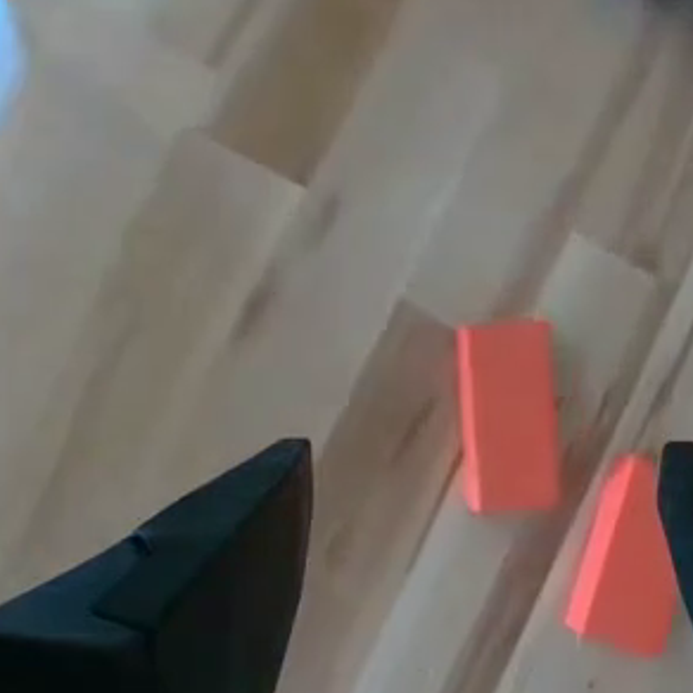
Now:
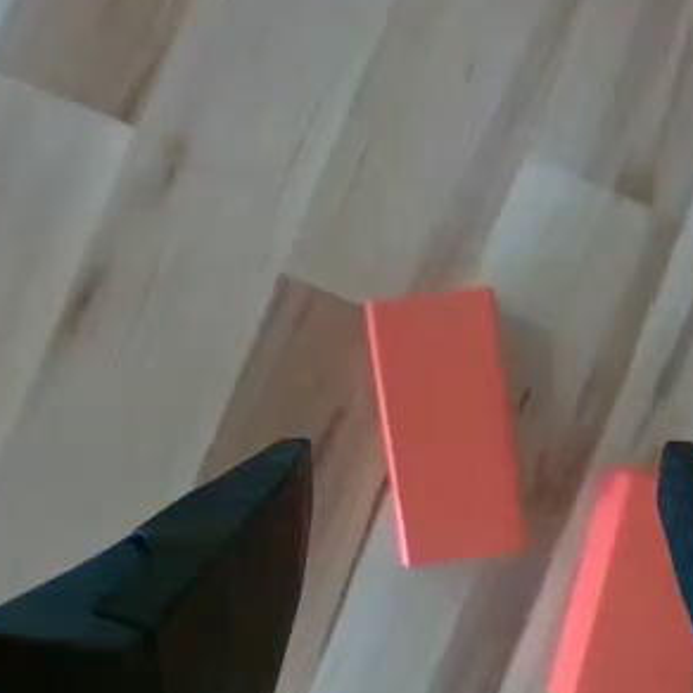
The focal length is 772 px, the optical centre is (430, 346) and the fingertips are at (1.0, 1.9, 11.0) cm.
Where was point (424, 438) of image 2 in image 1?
[493, 423]
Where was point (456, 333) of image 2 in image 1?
[523, 351]
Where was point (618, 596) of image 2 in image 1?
[621, 547]
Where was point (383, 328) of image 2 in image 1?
[471, 343]
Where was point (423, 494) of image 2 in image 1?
[491, 463]
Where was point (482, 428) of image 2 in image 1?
[537, 416]
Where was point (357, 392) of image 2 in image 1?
[445, 388]
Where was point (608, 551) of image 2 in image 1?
[616, 514]
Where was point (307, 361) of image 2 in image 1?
[411, 363]
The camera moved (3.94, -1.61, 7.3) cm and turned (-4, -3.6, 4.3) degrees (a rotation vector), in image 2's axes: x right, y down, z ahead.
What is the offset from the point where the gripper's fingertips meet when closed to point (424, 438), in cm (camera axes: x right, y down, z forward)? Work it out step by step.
In image 1: (493, 423)
Lens distortion: small
Without the rotation = (493, 423) rotated by (4, 3.6, -4.3) degrees = (545, 362)
Shift in x = 545 - 424 = 121 px
Pixels from centre = 545 - 430 = 115 px
Depth = (focal length × move right - pixels from centre × move ahead) / shift = (772 × 3.94 - 115 × 7.3) / 121 = (3041.68 - 839.5) / 121 = 2202.18 / 121 = 18.2 cm
Right of the camera = (x - centre x) × depth / focal length = (424 - 430) × 18.2 / 772 = -0.1 cm
Down from the camera = (y - centre y) × depth / focal length = (438 - 346) × 18.2 / 772 = 2.2 cm
From the fingertips = (right, down, depth) - fingertips = (-0.1, 2.2, 18.2) - (1.0, 1.9, 11.0) = (-1.1, 0.3, 7.2) cm
Between the fingers? no
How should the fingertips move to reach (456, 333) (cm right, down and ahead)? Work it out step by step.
In image 1: (523, 351)
Lens distortion: small
Without the rotation = (523, 351) rotated by (4, 3.6, -4.3) degrees = (571, 288)
Shift in x = 571 - 456 = 115 px
Pixels from centre = 571 - 430 = 141 px
Depth = (focal length × move right - pixels from centre × move ahead) / shift = (772 × 3.94 - 141 × 7.3) / 115 = (3041.68 - 1029.3) / 115 = 2012.38 / 115 = 17.5 cm
Right of the camera = (x - centre x) × depth / focal length = (456 - 430) × 17.5 / 772 = 0.6 cm
Down from the camera = (y - centre y) × depth / focal length = (333 - 346) × 17.5 / 772 = -0.3 cm
From the fingertips = (right, down, depth) - fingertips = (0.6, -0.3, 17.5) - (1.0, 1.9, 11.0) = (-0.4, -2.2, 6.5) cm
Between the fingers? no
